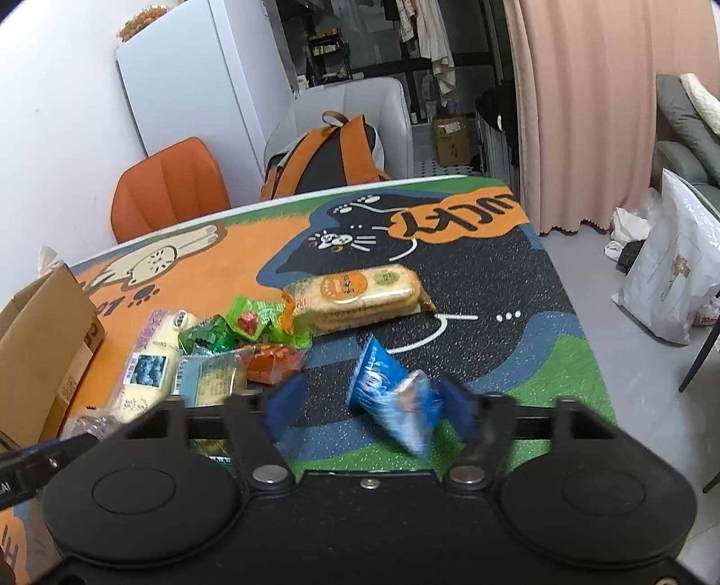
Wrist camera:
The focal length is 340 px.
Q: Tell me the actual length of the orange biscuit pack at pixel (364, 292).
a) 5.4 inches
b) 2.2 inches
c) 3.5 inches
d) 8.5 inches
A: c
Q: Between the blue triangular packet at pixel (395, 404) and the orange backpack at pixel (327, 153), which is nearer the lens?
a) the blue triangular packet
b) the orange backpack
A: a
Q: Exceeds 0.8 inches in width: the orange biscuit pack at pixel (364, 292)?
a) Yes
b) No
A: a
